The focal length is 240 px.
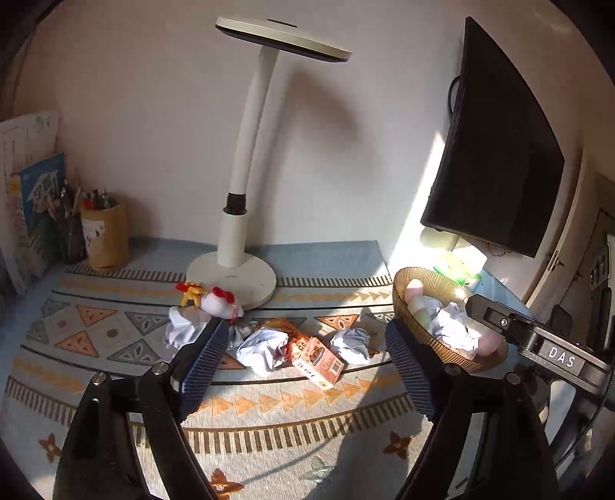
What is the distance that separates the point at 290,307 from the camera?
0.375 meters

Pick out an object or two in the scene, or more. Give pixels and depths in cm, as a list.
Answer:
- white desk lamp (232, 240): 37.8 cm
- dark monitor (496, 154): 38.6 cm
- pencil cup (104, 235): 28.1 cm

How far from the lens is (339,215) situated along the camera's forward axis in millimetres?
497

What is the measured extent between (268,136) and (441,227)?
0.401 meters

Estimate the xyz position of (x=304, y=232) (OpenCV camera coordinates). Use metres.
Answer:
(-0.001, -0.051, 0.497)

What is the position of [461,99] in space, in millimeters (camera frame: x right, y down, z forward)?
(306, -307, 309)

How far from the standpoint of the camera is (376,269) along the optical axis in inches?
20.77

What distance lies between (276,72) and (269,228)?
305 millimetres

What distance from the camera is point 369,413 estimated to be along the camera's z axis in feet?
0.759

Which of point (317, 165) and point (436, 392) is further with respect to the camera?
point (317, 165)

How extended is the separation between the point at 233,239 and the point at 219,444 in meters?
0.301

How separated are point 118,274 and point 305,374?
35.2 cm

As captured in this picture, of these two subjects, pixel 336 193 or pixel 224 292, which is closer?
pixel 224 292

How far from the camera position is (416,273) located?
450mm

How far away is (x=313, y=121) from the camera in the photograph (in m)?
0.381

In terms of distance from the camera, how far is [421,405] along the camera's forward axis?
6.8cm

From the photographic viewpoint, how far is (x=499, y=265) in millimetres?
816

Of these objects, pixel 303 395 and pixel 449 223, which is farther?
pixel 449 223
